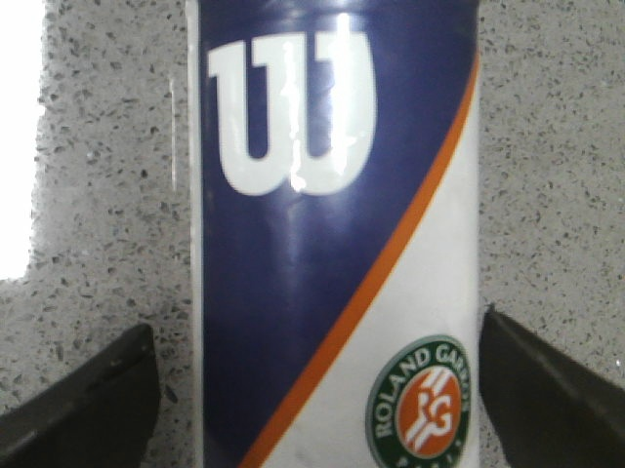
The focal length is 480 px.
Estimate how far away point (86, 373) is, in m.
0.090
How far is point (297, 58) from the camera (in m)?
0.078
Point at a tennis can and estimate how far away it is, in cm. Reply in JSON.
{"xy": [333, 106], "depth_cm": 7.9}
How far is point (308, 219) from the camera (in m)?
0.080
